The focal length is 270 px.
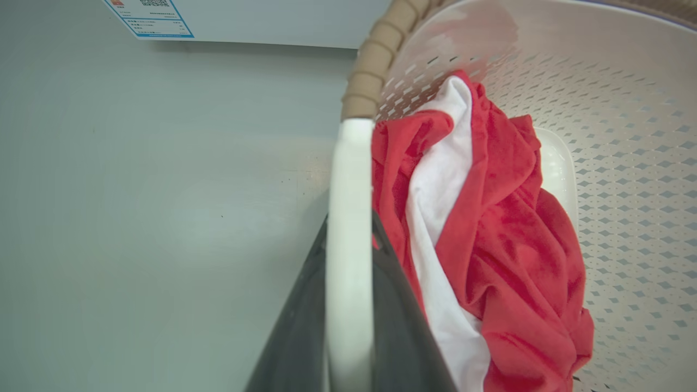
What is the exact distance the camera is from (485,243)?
131mm

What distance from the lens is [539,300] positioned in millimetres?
123

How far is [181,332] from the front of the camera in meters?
0.282

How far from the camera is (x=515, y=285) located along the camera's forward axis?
0.126 m

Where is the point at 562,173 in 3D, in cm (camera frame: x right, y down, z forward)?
(20.1, -3.2, 24.5)

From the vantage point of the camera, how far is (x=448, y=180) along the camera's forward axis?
13.4 centimetres

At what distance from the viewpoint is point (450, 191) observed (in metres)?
0.134

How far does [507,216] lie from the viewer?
14.0 centimetres

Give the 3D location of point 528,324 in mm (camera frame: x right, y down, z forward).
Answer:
(84, 55, 121)

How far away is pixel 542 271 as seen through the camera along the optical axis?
0.441 feet

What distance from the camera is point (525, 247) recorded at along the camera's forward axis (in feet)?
0.437
